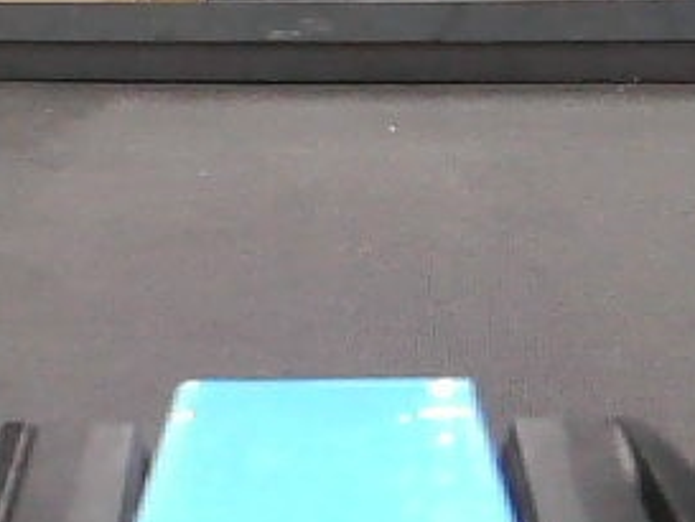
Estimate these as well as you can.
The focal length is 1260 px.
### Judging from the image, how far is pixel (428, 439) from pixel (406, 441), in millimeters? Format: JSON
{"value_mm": 2}

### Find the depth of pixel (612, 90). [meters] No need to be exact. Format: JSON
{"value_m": 1.05}

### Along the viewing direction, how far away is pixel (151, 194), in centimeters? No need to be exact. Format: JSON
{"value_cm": 91}

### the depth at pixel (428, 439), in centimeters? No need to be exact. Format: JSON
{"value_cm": 11}

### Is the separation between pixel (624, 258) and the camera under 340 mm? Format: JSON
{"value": false}

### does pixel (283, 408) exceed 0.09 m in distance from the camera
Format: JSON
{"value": true}

